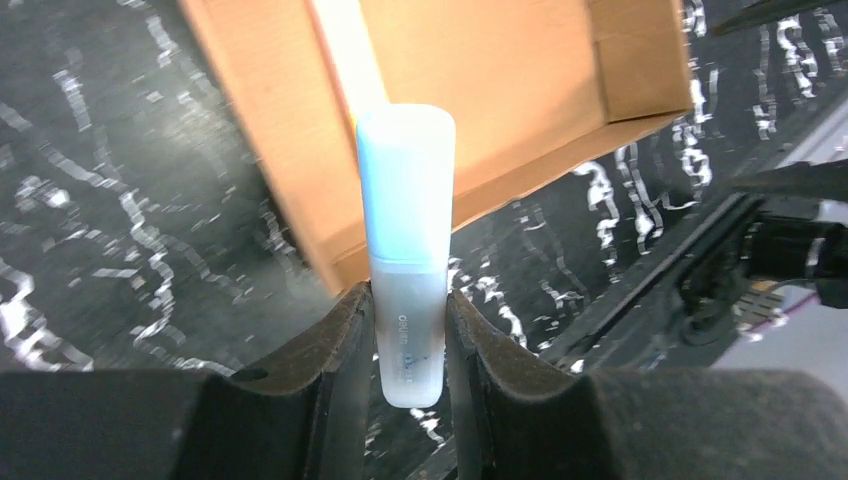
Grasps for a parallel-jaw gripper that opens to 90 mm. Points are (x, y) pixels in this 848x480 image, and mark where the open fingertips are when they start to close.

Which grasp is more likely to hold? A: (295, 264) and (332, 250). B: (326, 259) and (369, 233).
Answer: A

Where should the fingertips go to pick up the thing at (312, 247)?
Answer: [[282, 256], [329, 230]]

